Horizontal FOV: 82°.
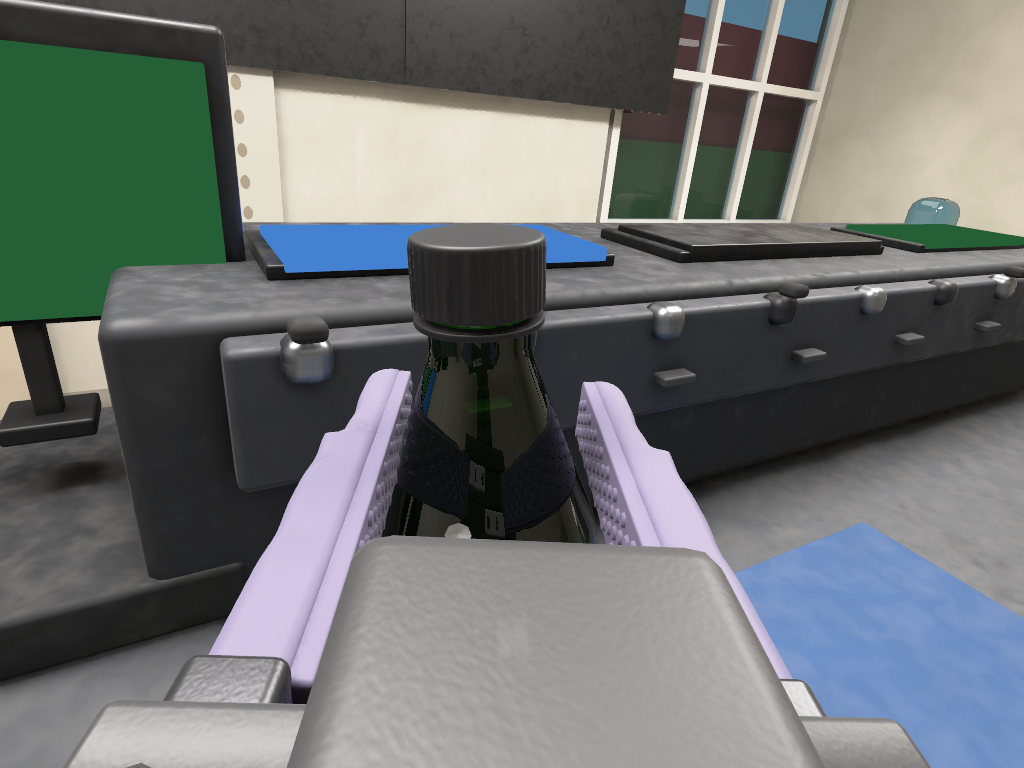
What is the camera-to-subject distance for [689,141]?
3759mm

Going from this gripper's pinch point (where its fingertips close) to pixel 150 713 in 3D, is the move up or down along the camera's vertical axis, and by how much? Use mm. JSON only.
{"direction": "down", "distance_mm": 26}

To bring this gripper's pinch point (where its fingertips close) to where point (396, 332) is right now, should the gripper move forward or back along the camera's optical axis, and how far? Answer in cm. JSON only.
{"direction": "forward", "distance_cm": 46.7}

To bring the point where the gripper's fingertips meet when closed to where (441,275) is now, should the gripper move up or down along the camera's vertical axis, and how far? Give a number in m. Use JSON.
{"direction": "up", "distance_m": 0.027}

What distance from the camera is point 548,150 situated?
128.03 inches

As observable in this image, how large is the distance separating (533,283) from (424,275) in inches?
0.89

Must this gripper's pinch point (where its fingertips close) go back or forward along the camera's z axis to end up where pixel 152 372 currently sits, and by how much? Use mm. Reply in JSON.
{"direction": "forward", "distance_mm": 401}

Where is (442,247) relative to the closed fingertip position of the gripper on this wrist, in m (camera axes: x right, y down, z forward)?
(-0.009, -0.032, -0.053)

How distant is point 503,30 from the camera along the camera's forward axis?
2780 mm

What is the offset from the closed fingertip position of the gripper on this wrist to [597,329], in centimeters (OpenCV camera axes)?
(11.4, -7.5, 58.6)

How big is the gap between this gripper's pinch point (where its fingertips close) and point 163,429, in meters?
0.551

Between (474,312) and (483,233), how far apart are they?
0.067 feet

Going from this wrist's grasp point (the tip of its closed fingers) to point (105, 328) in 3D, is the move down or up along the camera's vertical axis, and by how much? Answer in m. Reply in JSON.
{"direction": "up", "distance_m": 0.057}

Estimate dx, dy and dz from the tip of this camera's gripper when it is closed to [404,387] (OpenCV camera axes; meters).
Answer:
(-0.023, -0.004, -0.016)

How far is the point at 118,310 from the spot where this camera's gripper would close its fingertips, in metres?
0.554

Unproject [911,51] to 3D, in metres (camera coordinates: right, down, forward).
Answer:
(2.481, -2.065, 3.668)

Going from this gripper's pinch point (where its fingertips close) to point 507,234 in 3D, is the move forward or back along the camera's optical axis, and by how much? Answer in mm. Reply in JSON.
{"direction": "back", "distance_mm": 42}

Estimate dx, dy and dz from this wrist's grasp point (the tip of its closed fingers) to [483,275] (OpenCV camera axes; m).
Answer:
(-0.001, -0.027, -0.052)

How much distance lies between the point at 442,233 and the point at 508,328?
0.026m

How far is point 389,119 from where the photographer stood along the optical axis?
110.03 inches
